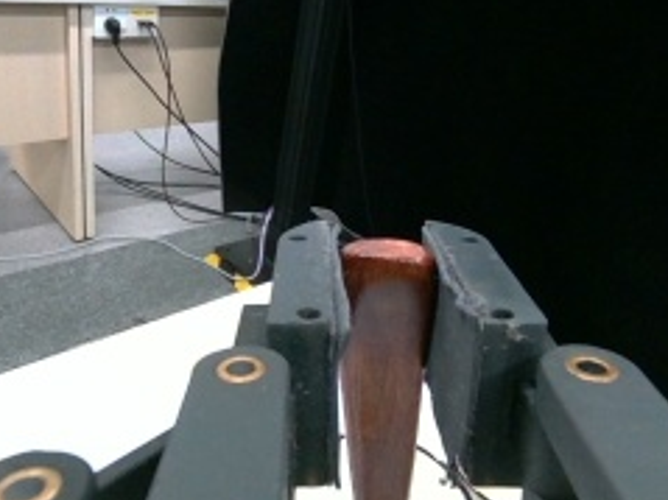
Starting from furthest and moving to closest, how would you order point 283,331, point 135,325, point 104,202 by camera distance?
point 104,202 > point 135,325 > point 283,331

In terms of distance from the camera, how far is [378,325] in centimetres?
10.0

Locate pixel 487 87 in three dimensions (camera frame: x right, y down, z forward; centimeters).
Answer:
(32.3, -34.1, 126.2)

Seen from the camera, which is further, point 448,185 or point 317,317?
point 448,185

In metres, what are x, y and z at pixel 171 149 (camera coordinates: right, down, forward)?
(-0.654, -0.408, 2.430)

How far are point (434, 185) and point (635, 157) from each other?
0.457 metres

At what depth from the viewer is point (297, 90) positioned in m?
1.547

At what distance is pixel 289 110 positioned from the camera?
1.591 meters

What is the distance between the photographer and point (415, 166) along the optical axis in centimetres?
145.6

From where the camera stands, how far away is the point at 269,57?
153.2 cm

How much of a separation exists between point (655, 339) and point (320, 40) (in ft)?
3.212

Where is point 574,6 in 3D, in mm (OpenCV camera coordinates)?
(443, -448, 1099)

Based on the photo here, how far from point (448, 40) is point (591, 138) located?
373mm

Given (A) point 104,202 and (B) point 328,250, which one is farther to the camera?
(A) point 104,202

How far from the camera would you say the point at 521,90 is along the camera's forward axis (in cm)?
121.3

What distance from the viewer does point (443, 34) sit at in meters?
1.299

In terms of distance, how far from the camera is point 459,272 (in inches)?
3.67

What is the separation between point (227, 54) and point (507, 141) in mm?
723

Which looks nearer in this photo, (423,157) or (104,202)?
(423,157)

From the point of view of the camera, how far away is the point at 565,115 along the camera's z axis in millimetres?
1163

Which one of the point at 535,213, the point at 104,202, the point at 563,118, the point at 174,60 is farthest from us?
the point at 104,202

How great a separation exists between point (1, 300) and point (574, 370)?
1.672 meters

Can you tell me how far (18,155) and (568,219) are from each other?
1.740m
